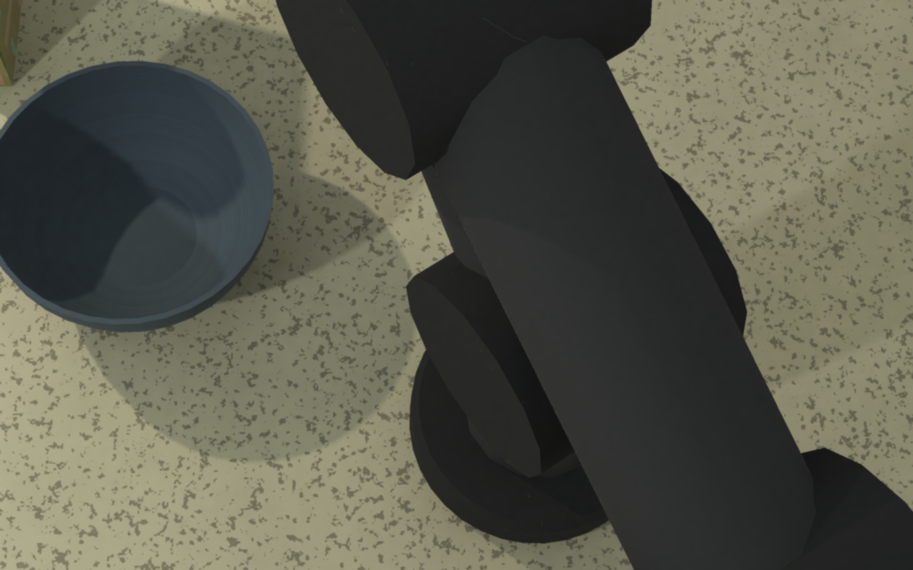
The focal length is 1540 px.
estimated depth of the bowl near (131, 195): 89.7 centimetres
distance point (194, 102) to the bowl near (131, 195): 6.9 centimetres
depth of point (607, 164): 58.2 centimetres
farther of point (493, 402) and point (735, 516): point (493, 402)
